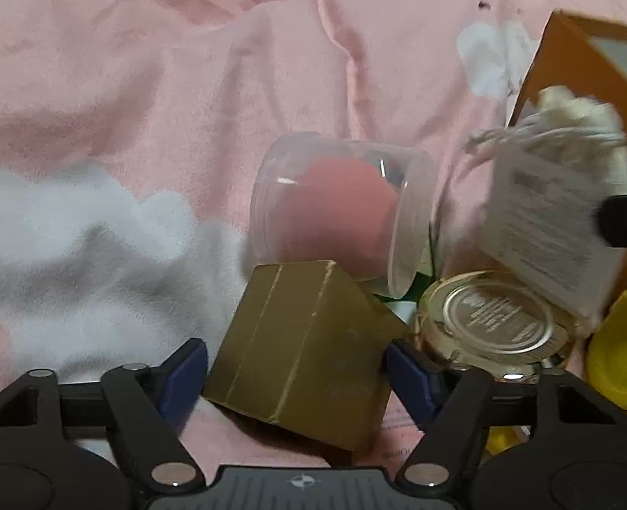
Input: What distance is the point at (132, 206) from the camera at in mm?
Output: 147 millimetres.
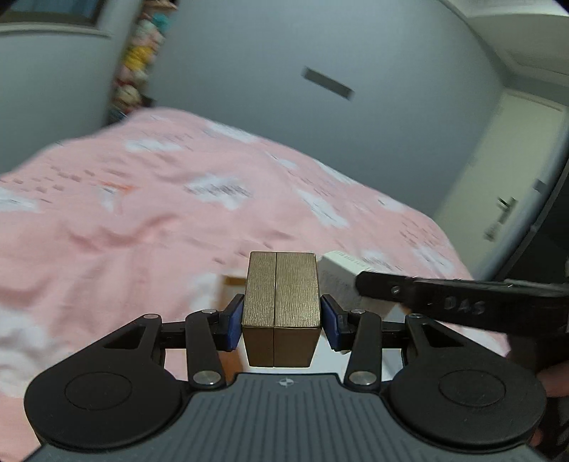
Input: What distance is the point at (192, 104) from the camera at in mm?
Output: 1838 millimetres.
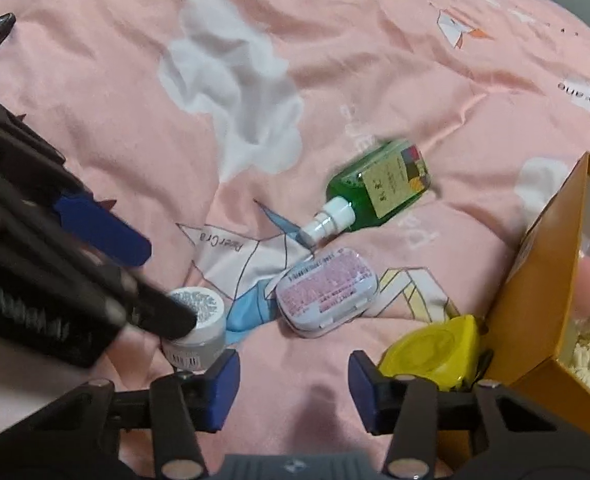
Input: What distance is the point at (544, 388) from the camera at in mm?
Output: 109 millimetres.
